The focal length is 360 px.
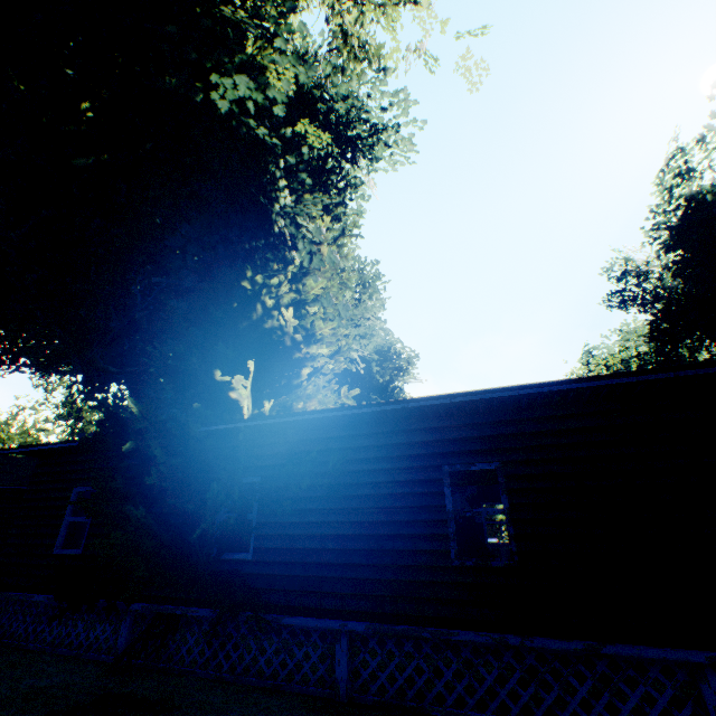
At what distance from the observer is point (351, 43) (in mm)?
8453

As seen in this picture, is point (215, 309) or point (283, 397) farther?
point (215, 309)

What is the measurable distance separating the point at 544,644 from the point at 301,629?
401cm

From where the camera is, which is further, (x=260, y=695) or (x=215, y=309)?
(x=215, y=309)

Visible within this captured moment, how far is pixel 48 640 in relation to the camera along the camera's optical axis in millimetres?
8242

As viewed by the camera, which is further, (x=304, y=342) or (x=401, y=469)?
(x=304, y=342)

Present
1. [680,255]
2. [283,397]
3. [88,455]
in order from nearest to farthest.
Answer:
[283,397], [88,455], [680,255]

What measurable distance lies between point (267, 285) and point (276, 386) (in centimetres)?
269

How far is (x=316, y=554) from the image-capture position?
6.82 metres

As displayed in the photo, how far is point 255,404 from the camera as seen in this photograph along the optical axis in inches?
364

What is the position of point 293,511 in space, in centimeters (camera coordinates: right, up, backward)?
(-131, -314, -732)

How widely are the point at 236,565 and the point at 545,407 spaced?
6772 millimetres

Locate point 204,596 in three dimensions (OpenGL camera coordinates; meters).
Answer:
(-3.12, -4.84, -7.26)

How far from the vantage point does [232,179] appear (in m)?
9.28

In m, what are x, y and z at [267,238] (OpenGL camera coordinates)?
(-2.51, 3.32, -9.98)

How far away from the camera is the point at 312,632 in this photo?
20.9 ft

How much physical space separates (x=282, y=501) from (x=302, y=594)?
169cm

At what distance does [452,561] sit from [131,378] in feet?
37.7

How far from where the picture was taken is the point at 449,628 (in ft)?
18.5

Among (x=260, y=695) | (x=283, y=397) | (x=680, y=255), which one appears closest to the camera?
(x=260, y=695)

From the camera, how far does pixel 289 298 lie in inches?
404

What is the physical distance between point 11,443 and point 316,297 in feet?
303

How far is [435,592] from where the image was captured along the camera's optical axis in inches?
232
